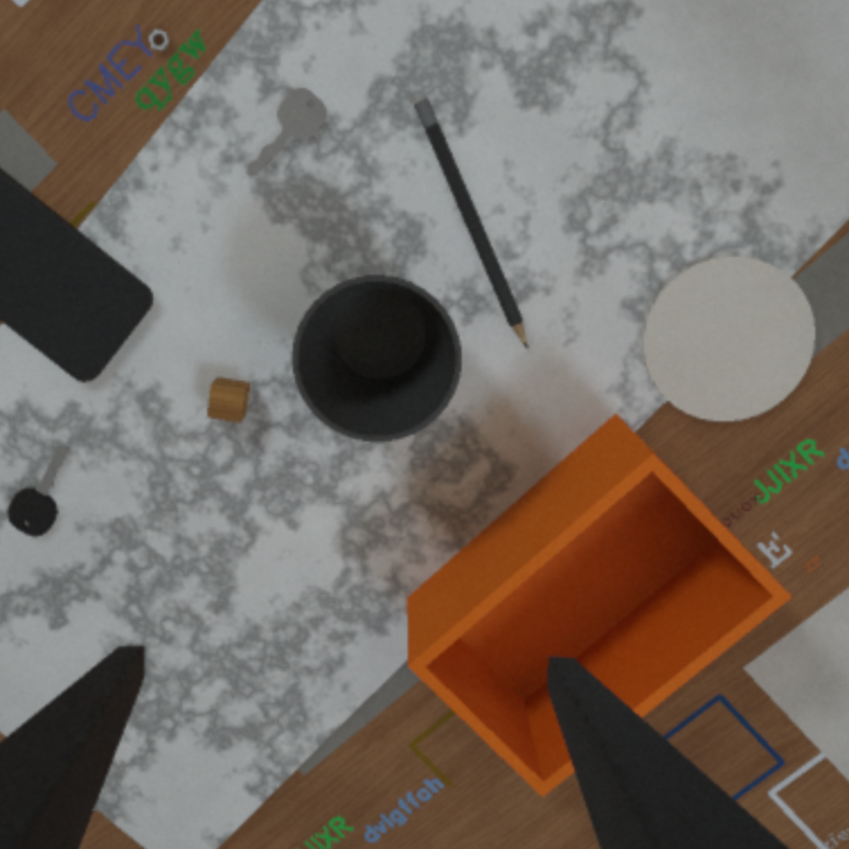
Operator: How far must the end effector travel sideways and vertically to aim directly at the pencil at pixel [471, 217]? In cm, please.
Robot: right: 6.3 centimetres, up: 7.2 centimetres
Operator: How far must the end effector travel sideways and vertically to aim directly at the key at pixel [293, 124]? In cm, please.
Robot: left: 3.2 centimetres, up: 12.1 centimetres
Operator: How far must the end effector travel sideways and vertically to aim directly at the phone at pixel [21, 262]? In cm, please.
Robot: left: 18.4 centimetres, up: 4.7 centimetres
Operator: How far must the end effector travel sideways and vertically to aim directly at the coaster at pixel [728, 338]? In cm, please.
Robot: right: 20.3 centimetres, up: 0.7 centimetres
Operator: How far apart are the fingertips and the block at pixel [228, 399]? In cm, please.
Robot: 36.7 centimetres
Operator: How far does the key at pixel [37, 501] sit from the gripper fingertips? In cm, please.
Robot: 43.5 centimetres
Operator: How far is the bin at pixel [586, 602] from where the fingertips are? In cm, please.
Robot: 42.1 centimetres
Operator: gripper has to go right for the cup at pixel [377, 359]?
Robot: yes
